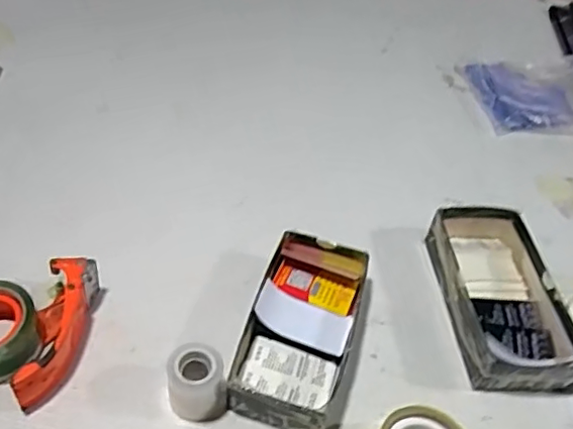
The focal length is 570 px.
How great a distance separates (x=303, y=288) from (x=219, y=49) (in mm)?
704

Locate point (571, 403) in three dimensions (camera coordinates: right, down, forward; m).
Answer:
(0.291, 0.197, 0.608)

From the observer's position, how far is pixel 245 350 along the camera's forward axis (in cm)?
59.6

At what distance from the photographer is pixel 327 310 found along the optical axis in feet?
2.044

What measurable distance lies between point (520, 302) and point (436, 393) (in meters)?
0.160

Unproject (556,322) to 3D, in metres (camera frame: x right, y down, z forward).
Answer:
(0.290, 0.119, 0.641)

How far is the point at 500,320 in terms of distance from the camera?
654mm

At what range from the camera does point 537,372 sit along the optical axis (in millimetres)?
588

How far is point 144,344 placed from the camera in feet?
1.959

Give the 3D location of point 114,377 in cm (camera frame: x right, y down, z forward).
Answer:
(-17.9, 16.8, 56.6)

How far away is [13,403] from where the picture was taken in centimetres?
53.4

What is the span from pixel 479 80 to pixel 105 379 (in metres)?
0.784

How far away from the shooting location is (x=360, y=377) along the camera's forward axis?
603mm

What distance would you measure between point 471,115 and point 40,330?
73.1cm

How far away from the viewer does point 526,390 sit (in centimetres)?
61.2

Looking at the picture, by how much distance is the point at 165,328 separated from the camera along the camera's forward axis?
0.618 metres
